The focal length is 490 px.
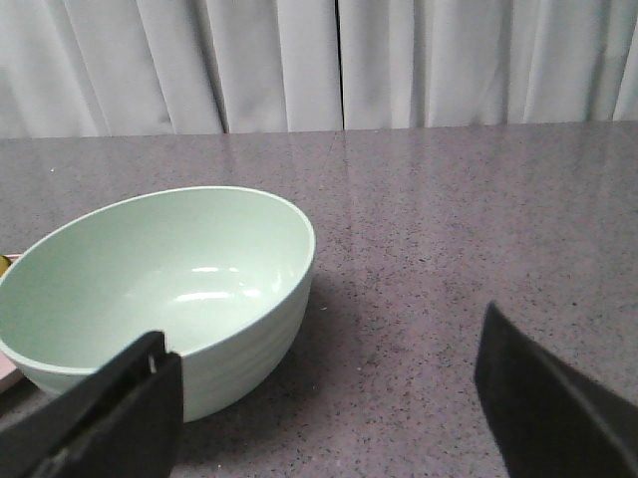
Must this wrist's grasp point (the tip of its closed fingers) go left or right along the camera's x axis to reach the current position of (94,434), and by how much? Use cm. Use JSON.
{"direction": "left", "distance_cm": 3.8}

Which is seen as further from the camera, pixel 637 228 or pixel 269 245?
pixel 637 228

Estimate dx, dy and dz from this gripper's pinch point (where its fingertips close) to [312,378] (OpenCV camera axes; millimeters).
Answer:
(-5, 74, 228)

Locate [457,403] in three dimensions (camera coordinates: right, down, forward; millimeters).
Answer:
(90, 113, 317)

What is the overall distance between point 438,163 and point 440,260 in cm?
22.2

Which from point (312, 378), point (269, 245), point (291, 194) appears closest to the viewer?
point (312, 378)

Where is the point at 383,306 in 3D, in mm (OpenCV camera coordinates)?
(56, 65, 404)

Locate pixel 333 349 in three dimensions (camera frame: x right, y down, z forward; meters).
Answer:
(0.013, 0.091, 0.368)

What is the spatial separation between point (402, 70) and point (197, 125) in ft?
1.110

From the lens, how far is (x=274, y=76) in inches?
29.98

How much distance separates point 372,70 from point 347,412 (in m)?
0.543

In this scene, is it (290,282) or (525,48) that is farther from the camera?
(525,48)

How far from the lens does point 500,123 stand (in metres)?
0.747

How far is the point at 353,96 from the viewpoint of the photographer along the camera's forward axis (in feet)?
2.454

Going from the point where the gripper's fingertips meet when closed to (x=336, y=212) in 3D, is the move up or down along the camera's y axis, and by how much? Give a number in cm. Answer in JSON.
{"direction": "up", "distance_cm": 4.9}

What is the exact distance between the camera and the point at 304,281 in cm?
29.0

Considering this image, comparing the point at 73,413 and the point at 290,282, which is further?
the point at 290,282

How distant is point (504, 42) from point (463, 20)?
68mm

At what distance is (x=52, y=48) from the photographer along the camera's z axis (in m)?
0.783

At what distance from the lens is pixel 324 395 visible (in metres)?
0.331

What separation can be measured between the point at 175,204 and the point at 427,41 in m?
0.478

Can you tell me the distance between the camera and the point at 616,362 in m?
0.333

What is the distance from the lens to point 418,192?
1.891 ft

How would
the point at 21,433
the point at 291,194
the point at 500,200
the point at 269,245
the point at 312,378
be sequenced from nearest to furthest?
1. the point at 21,433
2. the point at 312,378
3. the point at 269,245
4. the point at 500,200
5. the point at 291,194

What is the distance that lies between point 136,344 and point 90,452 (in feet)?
0.098

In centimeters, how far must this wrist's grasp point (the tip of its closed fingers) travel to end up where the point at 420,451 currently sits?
20.8

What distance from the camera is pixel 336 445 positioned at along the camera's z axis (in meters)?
0.298
